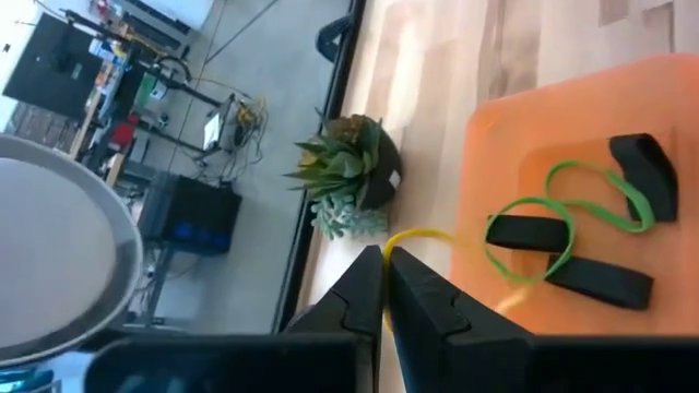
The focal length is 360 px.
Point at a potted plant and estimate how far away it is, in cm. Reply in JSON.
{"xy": [351, 170], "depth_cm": 30.1}
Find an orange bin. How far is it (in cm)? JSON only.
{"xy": [552, 124], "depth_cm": 25.2}
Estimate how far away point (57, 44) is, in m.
2.417
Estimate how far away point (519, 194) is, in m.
0.280
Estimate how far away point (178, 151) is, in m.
3.761
